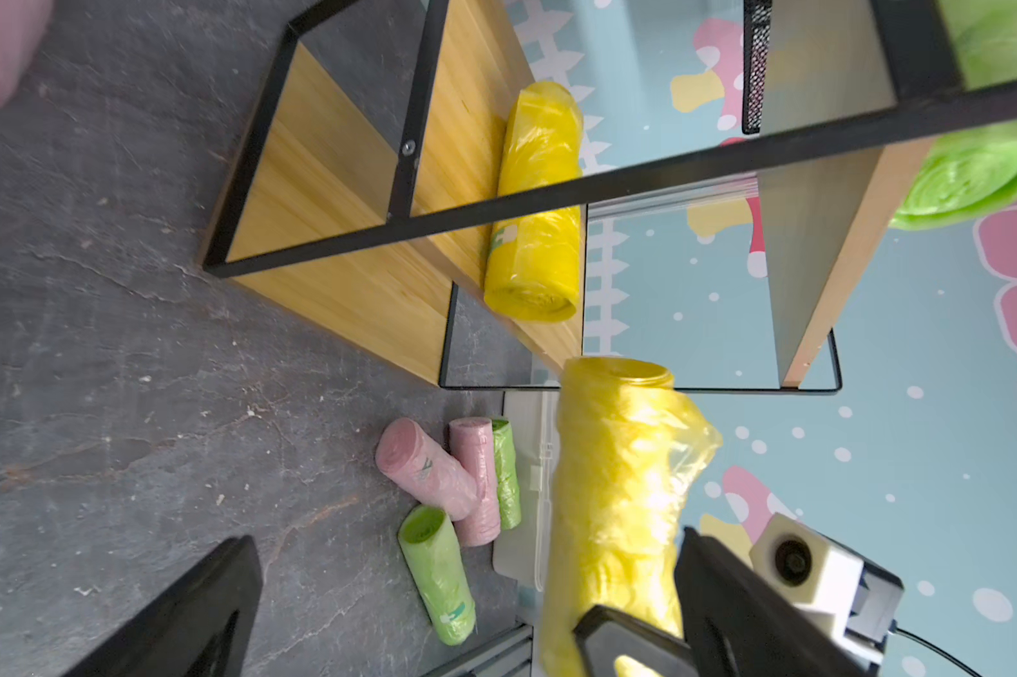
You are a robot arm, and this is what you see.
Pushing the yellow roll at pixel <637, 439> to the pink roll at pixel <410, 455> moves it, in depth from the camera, farther
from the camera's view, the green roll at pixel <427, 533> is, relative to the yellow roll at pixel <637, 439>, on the left.
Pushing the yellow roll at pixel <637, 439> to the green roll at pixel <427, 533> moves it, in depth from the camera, farther
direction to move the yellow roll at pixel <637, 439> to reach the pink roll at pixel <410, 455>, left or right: left
